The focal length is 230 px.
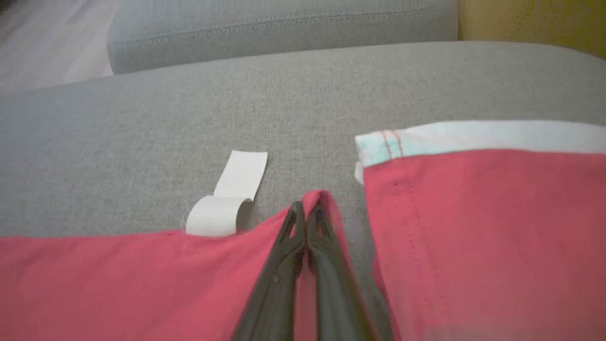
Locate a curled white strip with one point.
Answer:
[227, 199]

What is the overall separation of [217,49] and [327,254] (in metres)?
0.35

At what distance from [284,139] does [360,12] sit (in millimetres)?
251

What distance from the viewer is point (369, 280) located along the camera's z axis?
0.10m

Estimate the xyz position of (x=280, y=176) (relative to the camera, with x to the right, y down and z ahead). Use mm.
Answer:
(-14, -8, 136)

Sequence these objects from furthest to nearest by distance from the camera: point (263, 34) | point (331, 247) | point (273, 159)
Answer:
1. point (263, 34)
2. point (273, 159)
3. point (331, 247)

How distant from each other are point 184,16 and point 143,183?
0.991ft

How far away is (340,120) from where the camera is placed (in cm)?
15.4

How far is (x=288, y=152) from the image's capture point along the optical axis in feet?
0.47

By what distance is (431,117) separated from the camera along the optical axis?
0.15 meters

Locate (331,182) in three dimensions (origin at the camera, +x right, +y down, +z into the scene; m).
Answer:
(0.016, -0.004, 0.131)

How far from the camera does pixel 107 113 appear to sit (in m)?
0.19

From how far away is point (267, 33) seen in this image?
0.31 meters

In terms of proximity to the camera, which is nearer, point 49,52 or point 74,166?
point 74,166

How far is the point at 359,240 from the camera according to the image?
4.48 inches

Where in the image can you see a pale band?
(486, 137)

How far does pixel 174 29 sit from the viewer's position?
318 mm

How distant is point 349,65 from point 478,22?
0.886ft

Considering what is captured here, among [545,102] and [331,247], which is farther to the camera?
[545,102]
